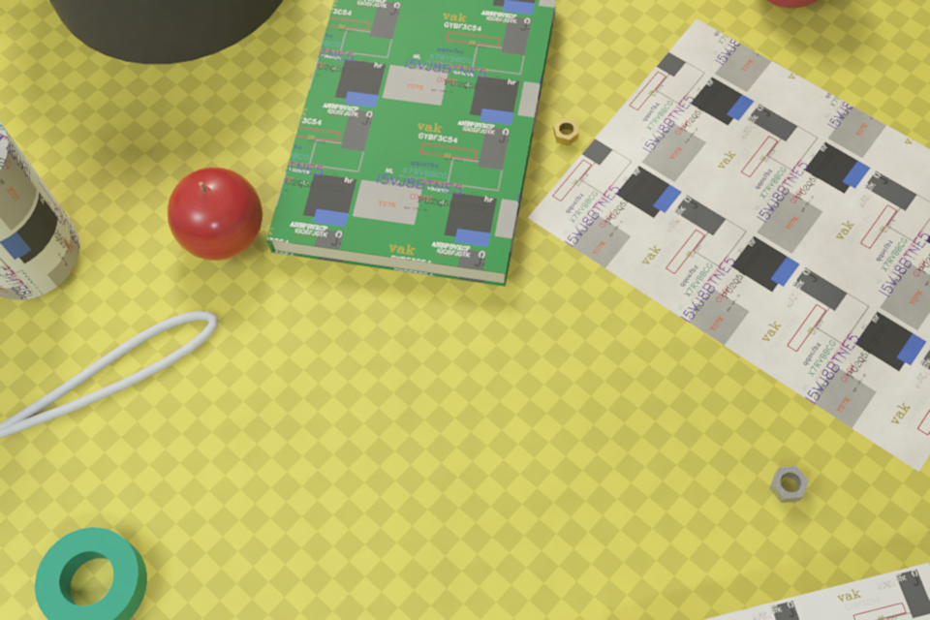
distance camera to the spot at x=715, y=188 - 78.8 cm
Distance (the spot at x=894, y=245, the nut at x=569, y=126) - 23.4 cm
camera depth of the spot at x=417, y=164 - 78.2 cm
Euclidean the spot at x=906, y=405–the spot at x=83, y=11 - 61.4 cm
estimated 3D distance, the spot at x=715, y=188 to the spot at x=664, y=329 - 11.4 cm
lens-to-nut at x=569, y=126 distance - 80.9 cm
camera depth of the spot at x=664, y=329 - 74.5 cm
